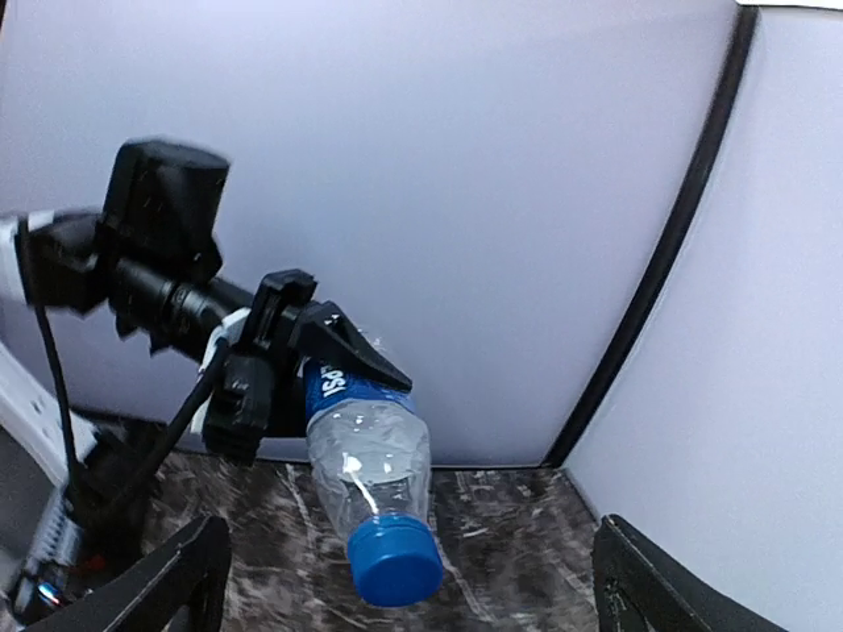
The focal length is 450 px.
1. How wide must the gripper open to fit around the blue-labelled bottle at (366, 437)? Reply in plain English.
I'd say 4.4 centimeters.
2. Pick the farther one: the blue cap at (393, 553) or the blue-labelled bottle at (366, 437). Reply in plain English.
The blue-labelled bottle lies farther out.
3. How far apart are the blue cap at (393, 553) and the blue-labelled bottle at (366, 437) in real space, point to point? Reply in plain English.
Somewhere around 5.9 centimeters.
